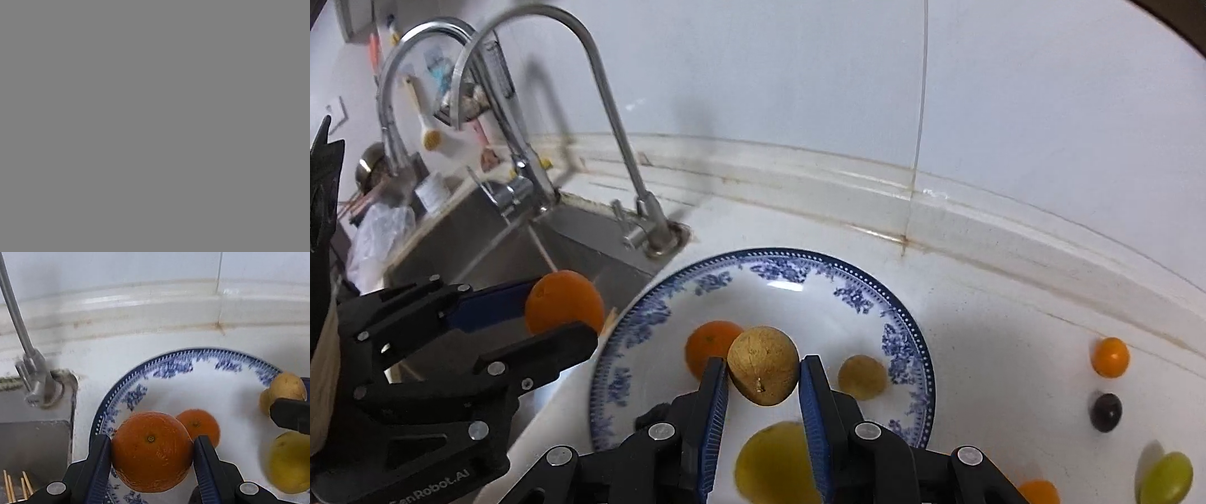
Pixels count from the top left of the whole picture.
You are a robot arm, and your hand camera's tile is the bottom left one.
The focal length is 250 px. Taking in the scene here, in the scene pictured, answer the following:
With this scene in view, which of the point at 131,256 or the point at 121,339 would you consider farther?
the point at 121,339

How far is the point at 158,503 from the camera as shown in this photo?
0.556 feet

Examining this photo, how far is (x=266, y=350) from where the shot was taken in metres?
0.300

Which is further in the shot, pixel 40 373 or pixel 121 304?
pixel 121 304

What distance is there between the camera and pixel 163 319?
0.315 metres

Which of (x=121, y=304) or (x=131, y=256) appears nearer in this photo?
(x=131, y=256)

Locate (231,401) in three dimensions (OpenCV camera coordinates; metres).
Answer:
(0.075, 0.023, 0.239)

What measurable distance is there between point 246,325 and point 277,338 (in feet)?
0.153

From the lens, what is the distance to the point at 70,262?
0.838 feet

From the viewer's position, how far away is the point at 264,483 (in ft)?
0.589

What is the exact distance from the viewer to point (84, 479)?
0.080 meters

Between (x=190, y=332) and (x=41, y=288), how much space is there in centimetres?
19.7

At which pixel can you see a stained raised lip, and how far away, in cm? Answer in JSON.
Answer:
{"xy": [155, 302], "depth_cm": 29.8}

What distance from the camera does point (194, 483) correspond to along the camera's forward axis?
0.183 meters

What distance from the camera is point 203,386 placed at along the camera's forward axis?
25.2 centimetres

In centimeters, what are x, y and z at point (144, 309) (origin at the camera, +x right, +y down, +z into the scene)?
(-1.2, -8.4, 30.1)

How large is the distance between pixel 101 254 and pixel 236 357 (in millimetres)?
189

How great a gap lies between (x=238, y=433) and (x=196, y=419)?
0.052 m
